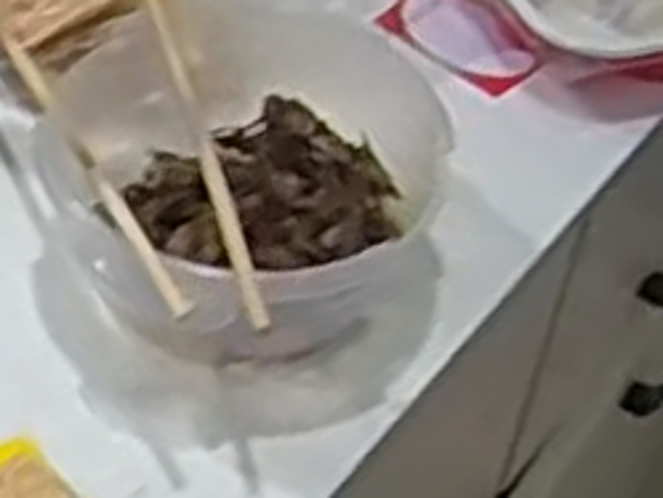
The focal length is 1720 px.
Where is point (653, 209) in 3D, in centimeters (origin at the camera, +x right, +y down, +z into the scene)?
(21.0, -2.7, 114.9)

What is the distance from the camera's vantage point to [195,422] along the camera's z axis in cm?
62.6

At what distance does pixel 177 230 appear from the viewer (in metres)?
0.681

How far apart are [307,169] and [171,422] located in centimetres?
12.5

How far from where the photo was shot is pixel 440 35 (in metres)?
0.816

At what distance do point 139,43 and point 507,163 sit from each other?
0.167 m

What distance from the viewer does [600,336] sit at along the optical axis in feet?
3.966

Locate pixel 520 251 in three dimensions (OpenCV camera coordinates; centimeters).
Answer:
(7.8, 0.1, 72.3)

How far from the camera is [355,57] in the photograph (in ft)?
2.320

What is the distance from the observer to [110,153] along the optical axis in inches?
28.18

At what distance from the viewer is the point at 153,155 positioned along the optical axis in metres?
0.704

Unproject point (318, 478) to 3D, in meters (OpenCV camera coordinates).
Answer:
(-0.005, 0.081, 0.619)

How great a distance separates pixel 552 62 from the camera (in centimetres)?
78.5

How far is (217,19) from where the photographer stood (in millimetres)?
745
